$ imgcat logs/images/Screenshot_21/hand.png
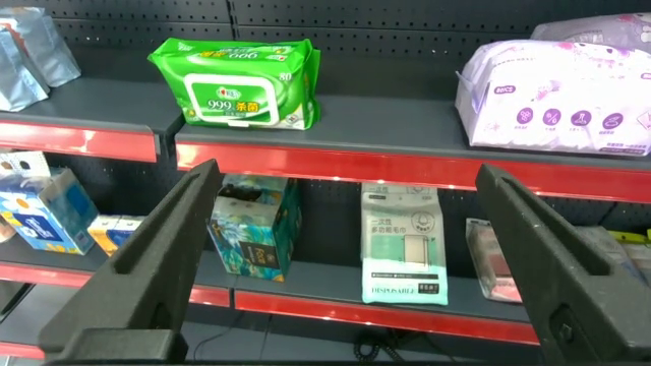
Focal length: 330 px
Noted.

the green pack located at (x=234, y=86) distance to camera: 0.401m
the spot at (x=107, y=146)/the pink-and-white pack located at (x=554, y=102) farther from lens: The spot at (x=107, y=146)
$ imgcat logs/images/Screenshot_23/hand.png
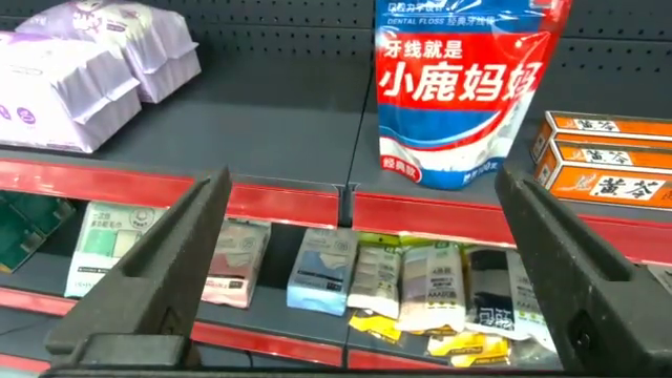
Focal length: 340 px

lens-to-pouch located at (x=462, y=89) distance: 0.280m
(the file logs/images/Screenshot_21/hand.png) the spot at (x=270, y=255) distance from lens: 0.653m
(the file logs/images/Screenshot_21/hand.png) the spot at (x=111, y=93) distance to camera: 0.519m
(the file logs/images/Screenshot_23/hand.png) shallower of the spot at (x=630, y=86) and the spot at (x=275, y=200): The spot at (x=275, y=200)
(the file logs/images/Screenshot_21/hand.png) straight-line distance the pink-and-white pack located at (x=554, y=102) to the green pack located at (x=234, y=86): 0.368m
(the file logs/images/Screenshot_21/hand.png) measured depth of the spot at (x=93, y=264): 0.748m
